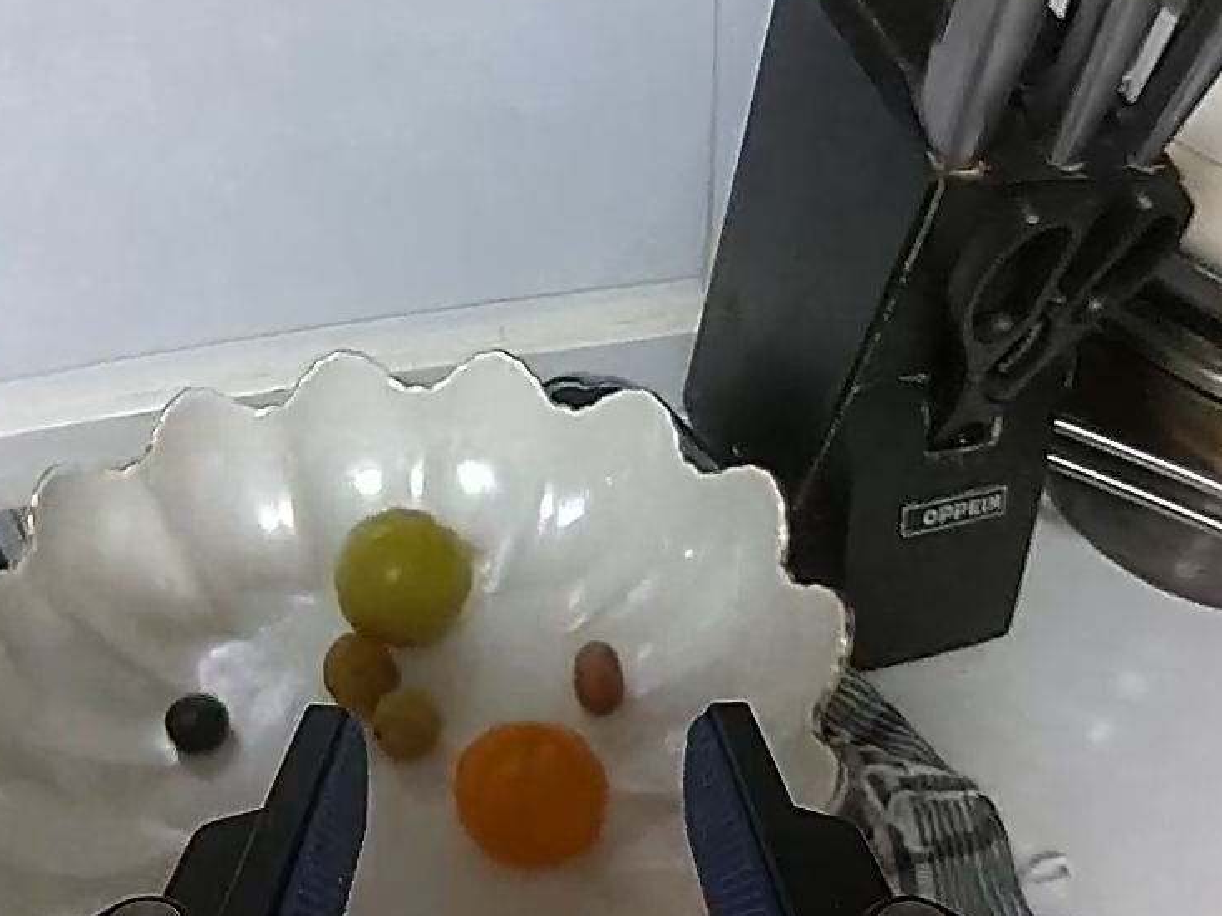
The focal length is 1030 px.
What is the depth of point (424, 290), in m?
0.446
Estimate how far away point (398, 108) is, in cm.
39.3
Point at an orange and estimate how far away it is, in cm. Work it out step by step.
Location: (532, 793)
Edges: (453, 797), (609, 797)
Span in the image = 609 - 453 = 156 px
True span ≈ 4.5 cm
Depth = focal length × true span / span in the image = 1030 × 4.5 / 156 = 29.7 cm
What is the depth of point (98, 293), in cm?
41.1
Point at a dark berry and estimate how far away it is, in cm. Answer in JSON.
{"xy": [197, 727], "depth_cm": 32.4}
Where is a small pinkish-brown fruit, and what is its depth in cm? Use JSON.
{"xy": [599, 672], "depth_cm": 33.6}
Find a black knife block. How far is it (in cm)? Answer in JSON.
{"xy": [911, 378], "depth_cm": 29.6}
